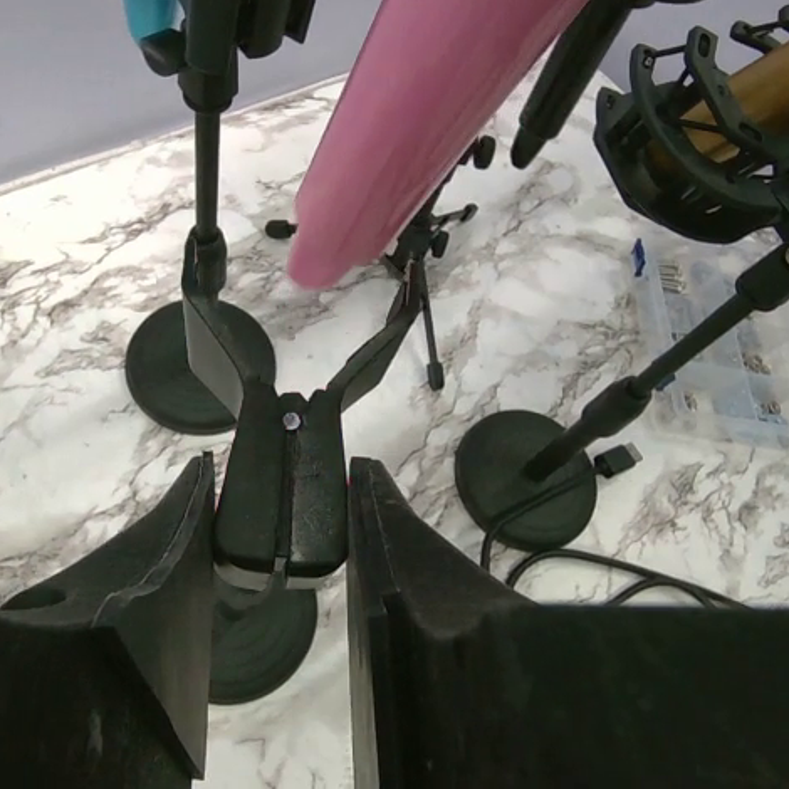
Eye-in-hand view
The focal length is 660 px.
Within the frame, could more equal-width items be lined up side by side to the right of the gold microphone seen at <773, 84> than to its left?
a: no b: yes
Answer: a
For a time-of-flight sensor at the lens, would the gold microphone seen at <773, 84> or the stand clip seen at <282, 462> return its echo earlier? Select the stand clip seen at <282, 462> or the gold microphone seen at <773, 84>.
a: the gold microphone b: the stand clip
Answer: b
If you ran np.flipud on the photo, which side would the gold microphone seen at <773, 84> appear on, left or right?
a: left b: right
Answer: b
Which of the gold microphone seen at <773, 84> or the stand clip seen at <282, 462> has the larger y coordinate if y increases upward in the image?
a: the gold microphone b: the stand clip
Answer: a
